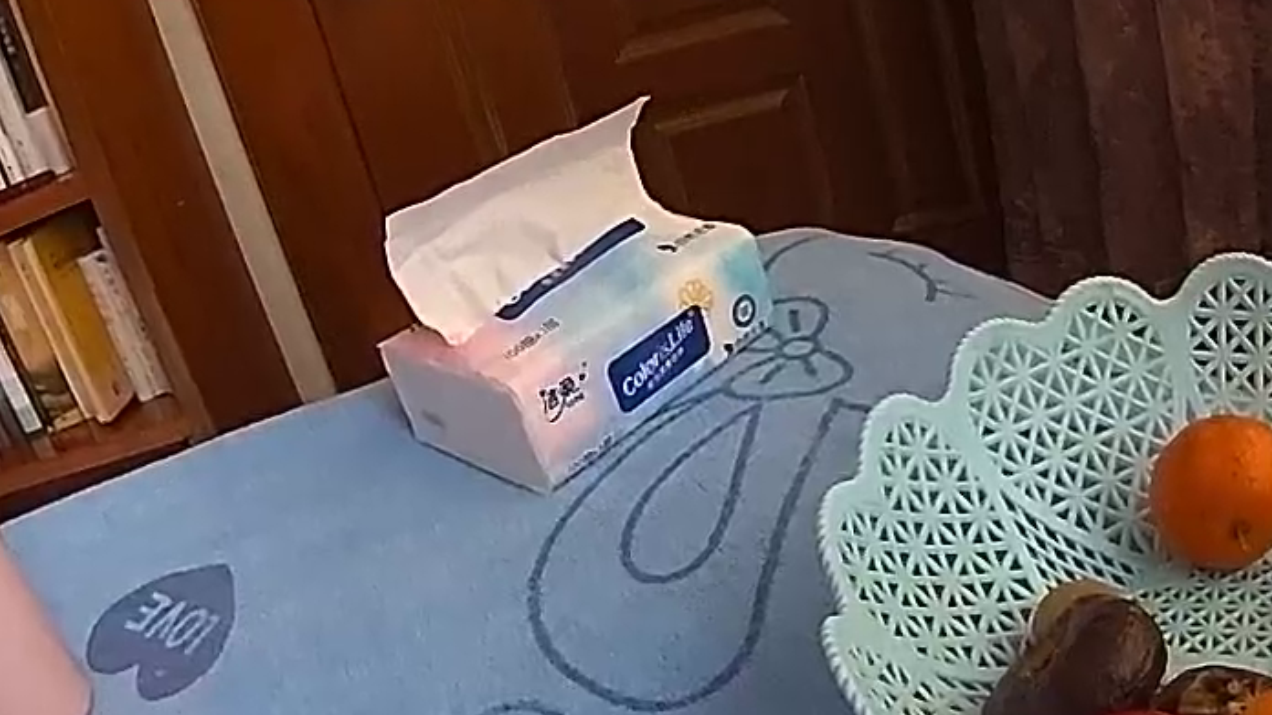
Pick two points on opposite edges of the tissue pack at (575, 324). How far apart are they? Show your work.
True size ≈ 10.4 cm
Edge pixels: (470, 182), (642, 414)
Size in pixels = √((642 − 470)² + (414 − 182)²) = 289 px
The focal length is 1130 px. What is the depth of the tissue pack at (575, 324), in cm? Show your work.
Distance = focal length × true size / size in pixels = 1130 × 10.4 / 289 = 40.7 cm
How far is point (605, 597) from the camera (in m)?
0.33
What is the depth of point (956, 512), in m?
0.27
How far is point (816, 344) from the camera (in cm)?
42.2
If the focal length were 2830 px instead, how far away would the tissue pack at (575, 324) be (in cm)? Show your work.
Distance = focal length × true size / size in pixels = 2830 × 10.4 / 289 = 101.8 cm
